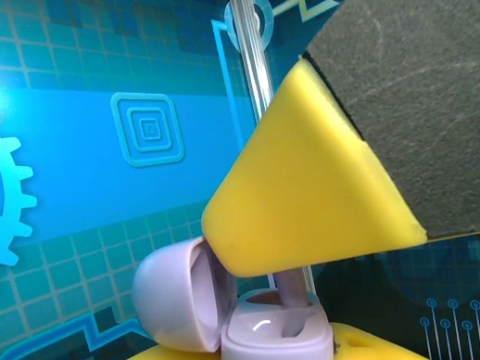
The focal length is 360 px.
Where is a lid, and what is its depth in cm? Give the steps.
Location: (185, 292)
Edges: (184, 241), (184, 350)
Apparent size = 350 - 241 = 109 px
Physical size ~ 1.9 cm
Distance = focal length * physical size / apparent size = 360 * 1.9 / 109 = 6.3 cm
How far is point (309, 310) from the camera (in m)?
0.072
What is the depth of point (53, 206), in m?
0.458
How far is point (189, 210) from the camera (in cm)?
62.3
